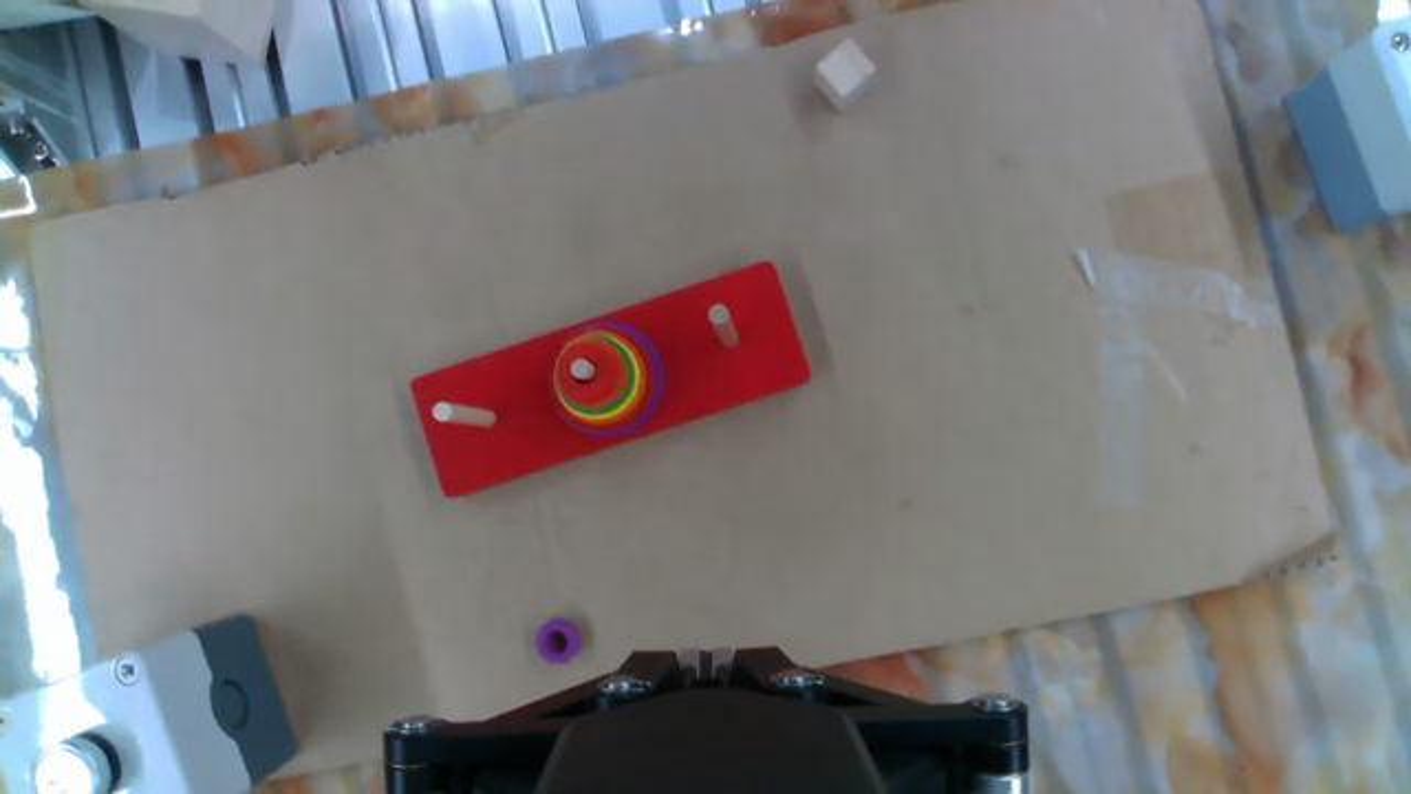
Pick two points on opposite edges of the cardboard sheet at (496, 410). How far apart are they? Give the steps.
Actual size: about 58.3 cm
Edges: (69, 496), (1265, 258)
Size in the image = sqrt((1265 - 69)^2 + (496 - 258)^2) = 1219 px
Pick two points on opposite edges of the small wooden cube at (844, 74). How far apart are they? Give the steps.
Actual size: about 2.5 cm
Edges: (825, 94), (865, 53)
Size in the image = sqrt((865 - 825)^2 + (94 - 53)^2) = 57 px
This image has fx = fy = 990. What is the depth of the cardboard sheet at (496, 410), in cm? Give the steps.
Distance from the camera = focal length * actual size / size in the image = 990 * 58.3 / 1219 = 47.3 cm
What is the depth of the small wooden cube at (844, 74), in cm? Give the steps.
Distance from the camera = focal length * actual size / size in the image = 990 * 2.5 / 57 = 43.4 cm
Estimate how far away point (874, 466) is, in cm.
46.5
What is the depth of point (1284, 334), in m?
0.457
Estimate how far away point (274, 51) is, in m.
0.508
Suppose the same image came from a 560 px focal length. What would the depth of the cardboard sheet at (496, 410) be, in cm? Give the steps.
Distance from the camera = focal length * actual size / size in the image = 560 * 58.3 / 1219 = 26.8 cm
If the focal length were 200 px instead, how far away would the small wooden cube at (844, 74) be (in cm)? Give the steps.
Distance from the camera = focal length * actual size / size in the image = 200 * 2.5 / 57 = 8.8 cm
